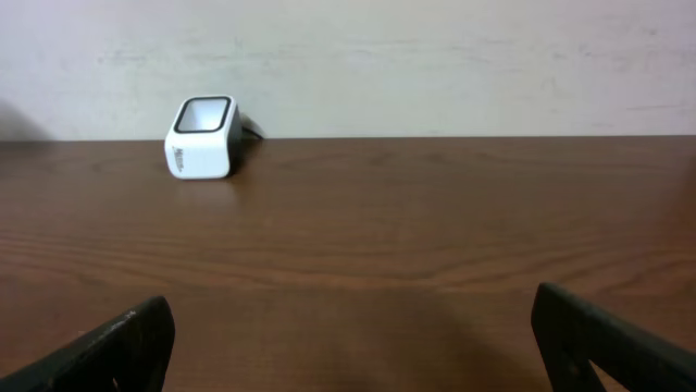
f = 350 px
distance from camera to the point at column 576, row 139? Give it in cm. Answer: The point at column 576, row 139 sits about 57.0 cm away.
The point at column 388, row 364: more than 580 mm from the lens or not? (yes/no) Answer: no
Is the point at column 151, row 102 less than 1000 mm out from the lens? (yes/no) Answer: yes
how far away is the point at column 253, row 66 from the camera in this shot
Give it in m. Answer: The point at column 253, row 66 sits about 0.560 m away.
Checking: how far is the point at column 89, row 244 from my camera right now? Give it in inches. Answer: Estimated at 15.1 in.
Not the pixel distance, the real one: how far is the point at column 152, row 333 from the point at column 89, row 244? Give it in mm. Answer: Estimated: 380 mm.
